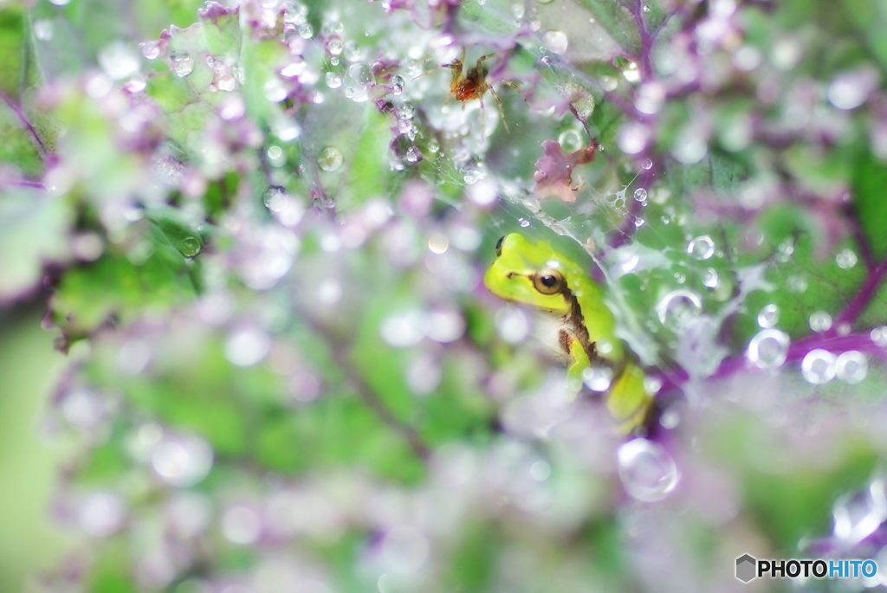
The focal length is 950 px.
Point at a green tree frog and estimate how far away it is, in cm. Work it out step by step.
Position in the image: (572, 319)
Edge pixels: (505, 236), (647, 414)
Span in pixels = √((647 − 505)² + (414 − 236)²) = 228 px
True span ≈ 3.0 cm
Depth = focal length × true span ÷ span in pixels = 950 × 3.0 ÷ 228 = 12.5 cm
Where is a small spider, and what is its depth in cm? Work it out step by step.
Position in the image: (473, 83)
Edge pixels: (449, 63), (510, 131)
Span in pixels = √((510 − 449)² + (131 − 63)²) = 91 px
True span ≈ 1.2 cm
Depth = focal length × true span ÷ span in pixels = 950 × 1.2 ÷ 91 = 12.5 cm
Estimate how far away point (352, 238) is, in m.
0.090
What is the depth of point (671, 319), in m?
0.118
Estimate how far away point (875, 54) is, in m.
0.108
